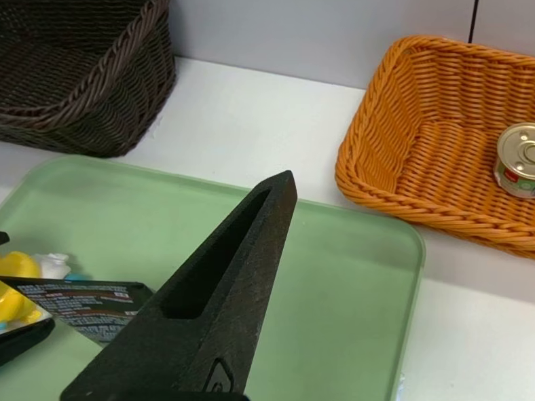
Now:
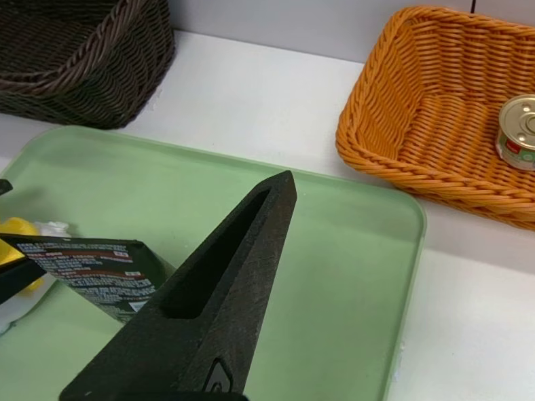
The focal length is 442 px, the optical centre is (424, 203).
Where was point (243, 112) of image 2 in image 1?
[243, 140]
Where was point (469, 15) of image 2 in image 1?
[467, 45]
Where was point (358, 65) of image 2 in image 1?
[358, 92]
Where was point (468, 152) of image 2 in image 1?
[467, 179]
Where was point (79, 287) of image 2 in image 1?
[78, 325]
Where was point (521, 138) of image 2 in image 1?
[519, 167]
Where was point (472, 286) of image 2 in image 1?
[471, 316]
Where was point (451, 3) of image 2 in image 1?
[449, 32]
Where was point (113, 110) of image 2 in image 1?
[114, 139]
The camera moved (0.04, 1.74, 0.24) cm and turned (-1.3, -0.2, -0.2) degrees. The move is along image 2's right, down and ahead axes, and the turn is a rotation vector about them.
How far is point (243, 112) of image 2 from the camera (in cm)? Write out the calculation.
Match in image 1: (243, 140)
Lens distortion: small
Corrected for the turn = (243, 140) rotated by (1.3, 0.2, 0.2) degrees = (244, 129)
Shift in y = 129 − 112 = 17 px
Pixels from centre = 129 − 203 = -74 px
Depth = (focal length × move down − pixels from centre × move ahead) ÷ shift = (442 × 1.74 − (-74) × 0.24) ÷ 17 = (769.08 − (-17.76)) ÷ 17 = 786.84 ÷ 17 = 46.3 cm
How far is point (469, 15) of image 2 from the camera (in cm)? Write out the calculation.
Match in image 1: (467, 45)
Lens distortion: small
Corrected for the turn = (467, 45) rotated by (1.3, 0.2, 0.2) degrees = (470, 34)
Shift in y = 34 − 15 = 19 px
Pixels from centre = 34 − 203 = -169 px
Depth = (focal length × move down − pixels from centre × move ahead) ÷ shift = (442 × 1.74 − (-169) × 0.24) ÷ 19 = (769.08 − (-40.56)) ÷ 19 = 809.64 ÷ 19 = 42.6 cm
